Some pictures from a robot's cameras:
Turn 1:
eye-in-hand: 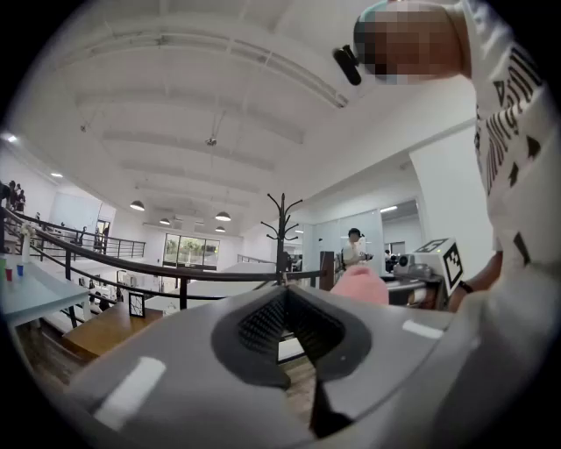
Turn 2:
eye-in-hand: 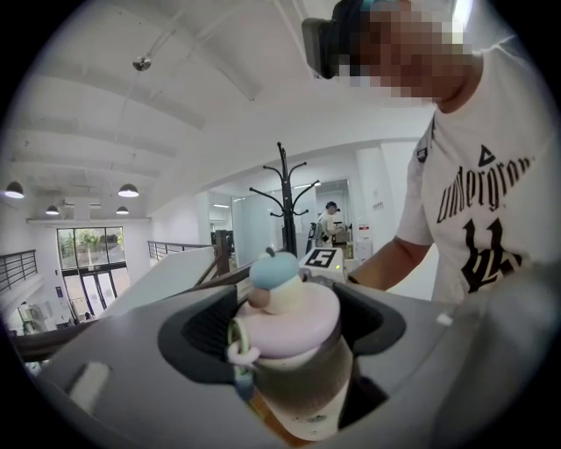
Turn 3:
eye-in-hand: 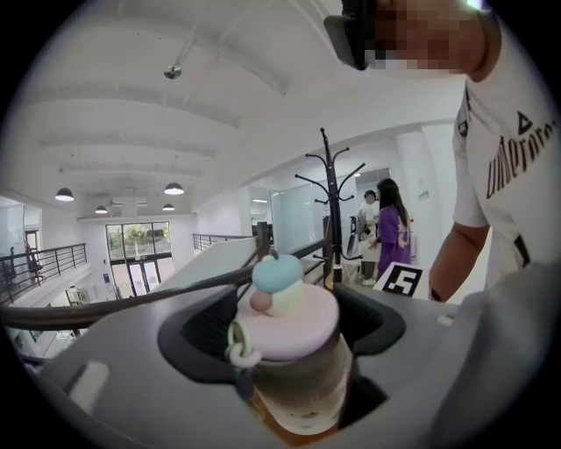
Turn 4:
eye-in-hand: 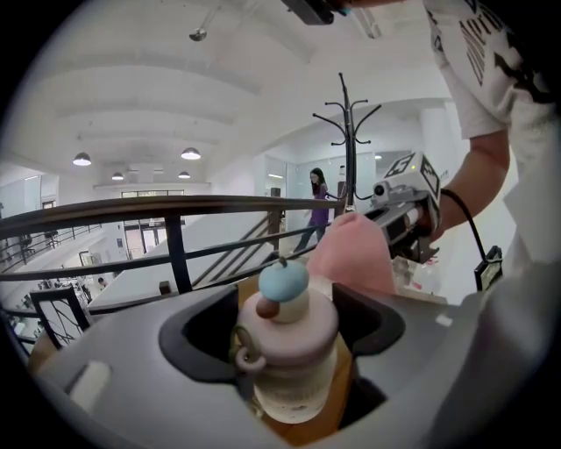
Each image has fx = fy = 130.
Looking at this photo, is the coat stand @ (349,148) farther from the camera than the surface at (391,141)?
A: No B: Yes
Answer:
A
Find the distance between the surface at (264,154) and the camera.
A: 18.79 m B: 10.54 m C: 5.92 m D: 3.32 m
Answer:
D
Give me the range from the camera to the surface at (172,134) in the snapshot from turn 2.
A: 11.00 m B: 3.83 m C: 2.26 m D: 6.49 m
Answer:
C
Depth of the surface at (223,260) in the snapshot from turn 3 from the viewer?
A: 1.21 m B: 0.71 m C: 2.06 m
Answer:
C
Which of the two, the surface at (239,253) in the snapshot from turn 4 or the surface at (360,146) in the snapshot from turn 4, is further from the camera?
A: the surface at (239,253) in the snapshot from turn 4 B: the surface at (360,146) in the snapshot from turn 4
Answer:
B
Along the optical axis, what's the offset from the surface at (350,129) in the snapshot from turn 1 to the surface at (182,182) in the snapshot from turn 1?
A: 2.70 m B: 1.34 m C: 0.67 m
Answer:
A
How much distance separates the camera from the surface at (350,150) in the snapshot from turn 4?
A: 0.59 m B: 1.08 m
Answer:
A
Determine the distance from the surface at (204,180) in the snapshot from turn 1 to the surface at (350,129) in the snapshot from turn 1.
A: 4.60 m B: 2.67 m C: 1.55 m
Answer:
A
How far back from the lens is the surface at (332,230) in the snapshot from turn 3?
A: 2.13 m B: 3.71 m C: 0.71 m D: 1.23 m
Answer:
C
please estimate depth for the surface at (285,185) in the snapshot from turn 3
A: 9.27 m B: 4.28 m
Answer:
B
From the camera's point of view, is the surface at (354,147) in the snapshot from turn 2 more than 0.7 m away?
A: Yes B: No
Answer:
A
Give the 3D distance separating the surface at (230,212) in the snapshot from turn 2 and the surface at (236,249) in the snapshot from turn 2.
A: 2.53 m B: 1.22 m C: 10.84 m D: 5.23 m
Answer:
B
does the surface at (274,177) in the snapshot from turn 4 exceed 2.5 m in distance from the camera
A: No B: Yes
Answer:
B
